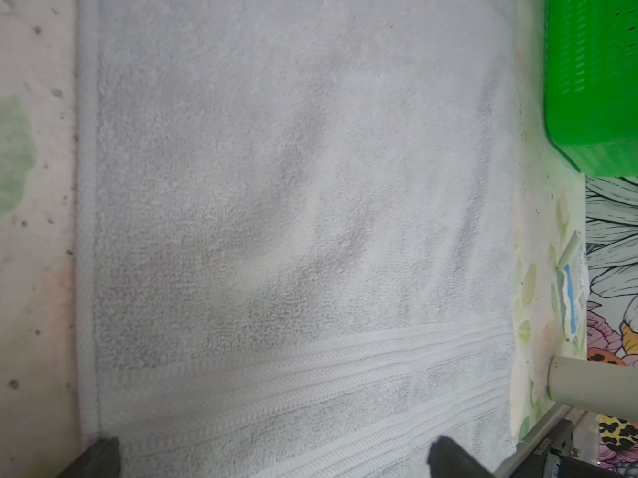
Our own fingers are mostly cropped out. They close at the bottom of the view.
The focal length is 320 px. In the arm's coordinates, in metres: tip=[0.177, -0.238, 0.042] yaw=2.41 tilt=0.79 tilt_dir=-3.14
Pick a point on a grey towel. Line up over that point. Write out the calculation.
Grey towel: at (294, 241)
Where the gripper would land: (219, 424)
Error right in the picture ≈ 0.034 m
Error up in the picture ≈ 0.065 m
Picture right, in the arm's axes = (cos(yaw), sin(yaw)) = (cos(2.41), sin(2.41)) = (-0.744, 0.668)
Picture up, in the arm's axes = (-sin(yaw), cos(yaw)) = (-0.668, -0.744)
Move = error right × picture right + error up × picture up = 0.034 × (-0.744, 0.668) + 0.065 × (-0.668, -0.744) = (-0.069, -0.026) m
Target = tip + move = (0.177, -0.238) + (-0.069, -0.026) = (0.108, -0.264) m
Distance to move = √((-0.069)² + (-0.026)²) = 0.074 m
Lined up before moving (within 0.02 m)? 0.074 ≥ 0.02, so no
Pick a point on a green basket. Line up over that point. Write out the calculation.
Green basket: at (619, 46)
Where the gripper would land: (219, 424)
Error right in the picture ≈ 0.363 m
Error up in the picture ≈ 0.248 m
Picture right, in the arm's axes = (cos(yaw), sin(yaw)) = (cos(2.41), sin(2.41)) = (-0.744, 0.668)
Picture up, in the arm's axes = (-sin(yaw), cos(yaw)) = (-0.668, -0.744)
Move = error right × picture right + error up × picture up = 0.363 × (-0.744, 0.668) + 0.248 × (-0.668, -0.744) = (-0.436, 0.058) m
Target = tip + move = (0.177, -0.238) + (-0.436, 0.058) = (-0.259, -0.180) m
Distance to move = √((-0.436)² + 0.058²) = 0.440 m
Lined up before moving (within 0.02 m)? 0.440 ≥ 0.02, so no
